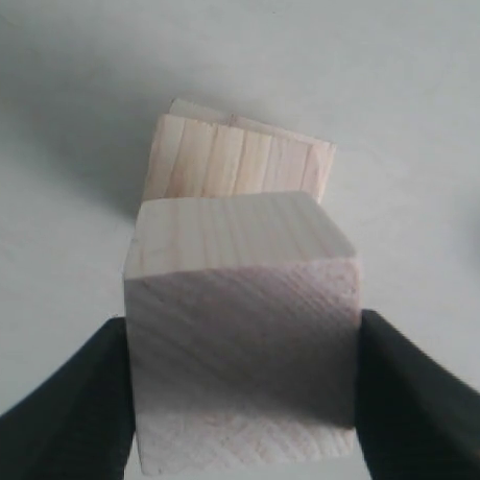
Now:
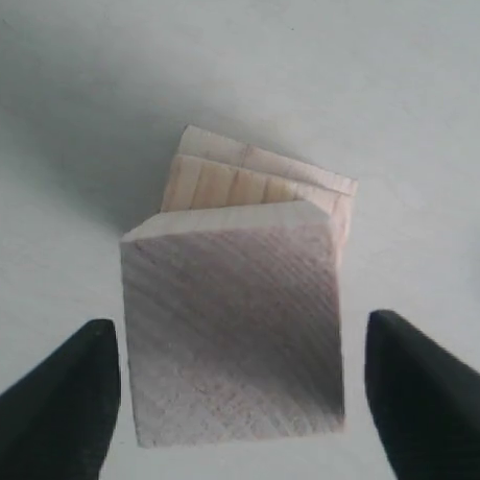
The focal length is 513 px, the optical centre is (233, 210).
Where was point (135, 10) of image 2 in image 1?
[125, 0]
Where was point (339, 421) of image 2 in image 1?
moved
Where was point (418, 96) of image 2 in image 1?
[399, 69]
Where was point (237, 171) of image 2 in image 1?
[217, 127]
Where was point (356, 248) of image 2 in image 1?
[345, 219]
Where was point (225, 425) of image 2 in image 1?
moved
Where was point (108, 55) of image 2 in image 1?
[101, 43]
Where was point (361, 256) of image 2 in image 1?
[350, 226]
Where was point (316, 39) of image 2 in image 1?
[298, 19]
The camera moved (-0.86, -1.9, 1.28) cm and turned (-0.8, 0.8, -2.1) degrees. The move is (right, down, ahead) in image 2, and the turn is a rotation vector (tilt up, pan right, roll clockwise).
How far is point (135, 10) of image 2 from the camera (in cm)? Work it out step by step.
In image 1: (125, 0)
Lens distortion: small
Corrected for the turn = (125, 0) rotated by (0.8, -0.8, 2.1) degrees = (125, -13)
Disparity in y = -13 - 10 = -23 px
Pixels from centre = -13 - 210 = -223 px
Depth = (focal length * move down - pixels from centre * move ahead) / disparity = (513 * (-1.9) - (-223) * 1.28) / (-23) = (-974.7 - (-285.44)) / (-23) = -689.26 / (-23) = 30.0 cm
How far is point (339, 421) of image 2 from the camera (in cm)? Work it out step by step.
In image 1: it moved, so can't triangulate
Estimated depth ~ 11.8 cm
